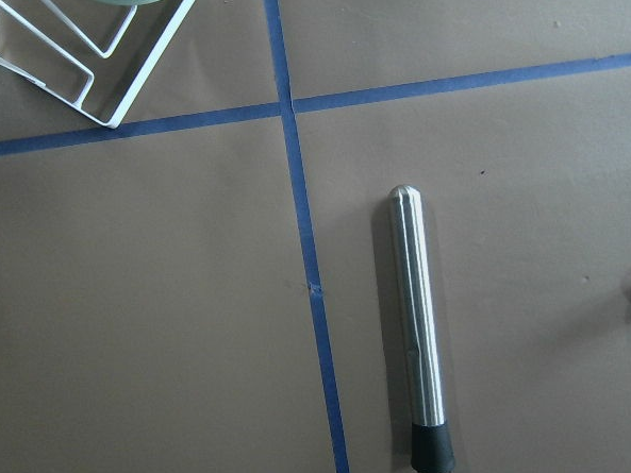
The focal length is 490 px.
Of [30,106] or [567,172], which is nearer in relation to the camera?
[30,106]

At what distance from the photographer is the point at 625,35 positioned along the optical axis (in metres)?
0.37

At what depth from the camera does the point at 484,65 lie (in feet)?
1.19

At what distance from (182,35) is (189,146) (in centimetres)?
7.7

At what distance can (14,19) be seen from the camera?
33.9cm

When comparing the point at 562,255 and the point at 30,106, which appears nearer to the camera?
the point at 30,106

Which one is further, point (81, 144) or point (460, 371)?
point (460, 371)

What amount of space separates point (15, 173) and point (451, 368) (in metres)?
0.34

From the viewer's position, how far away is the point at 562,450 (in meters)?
0.38

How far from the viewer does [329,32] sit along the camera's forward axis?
354 mm

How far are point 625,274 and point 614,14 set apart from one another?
0.640 ft

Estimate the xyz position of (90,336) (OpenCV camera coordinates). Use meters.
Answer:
(-0.161, 0.072, 0.355)

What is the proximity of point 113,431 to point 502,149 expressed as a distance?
352 millimetres

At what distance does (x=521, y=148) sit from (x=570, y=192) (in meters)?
0.05

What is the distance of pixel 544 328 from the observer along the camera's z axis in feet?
1.23

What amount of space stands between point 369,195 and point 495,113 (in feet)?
0.36

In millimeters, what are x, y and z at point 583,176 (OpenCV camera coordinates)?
(201, -45, 370)

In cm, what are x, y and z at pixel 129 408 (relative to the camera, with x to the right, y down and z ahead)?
(-13.5, 12.5, 35.9)

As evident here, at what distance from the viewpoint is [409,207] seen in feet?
1.15

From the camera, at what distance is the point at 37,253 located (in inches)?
13.78

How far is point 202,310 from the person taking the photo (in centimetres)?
35.9
